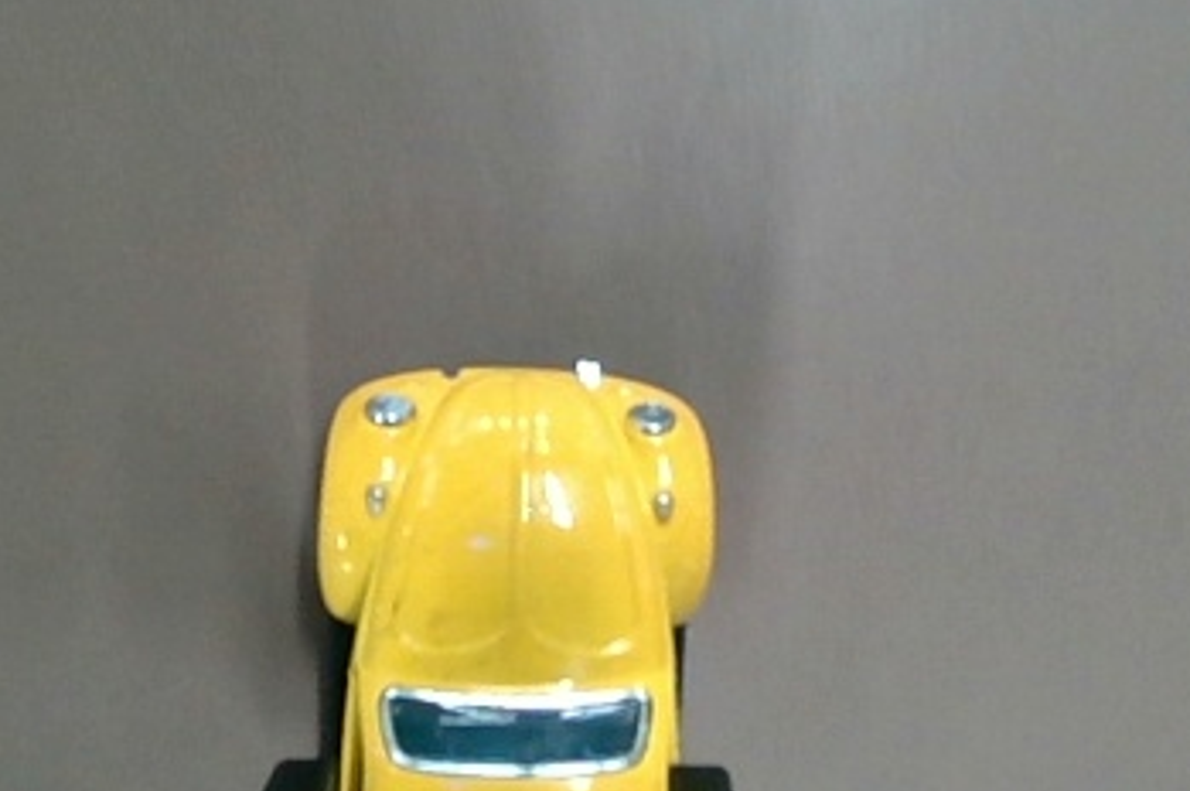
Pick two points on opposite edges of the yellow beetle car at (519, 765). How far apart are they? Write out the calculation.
Real span ≈ 3.5 cm
Edges: (339, 765), (670, 765)
Span in pixels = 670 - 339 = 331 px
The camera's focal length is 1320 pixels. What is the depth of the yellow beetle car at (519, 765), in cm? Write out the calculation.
Depth = focal length × real span / span in pixels = 1320 × 3.5 / 331 = 14.0 cm
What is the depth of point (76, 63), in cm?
17.3
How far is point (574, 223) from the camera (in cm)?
18.0
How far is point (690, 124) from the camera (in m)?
0.181
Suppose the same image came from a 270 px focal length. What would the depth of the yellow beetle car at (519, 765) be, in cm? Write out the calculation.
Depth = focal length × real span / span in pixels = 270 × 3.5 / 331 = 2.9 cm
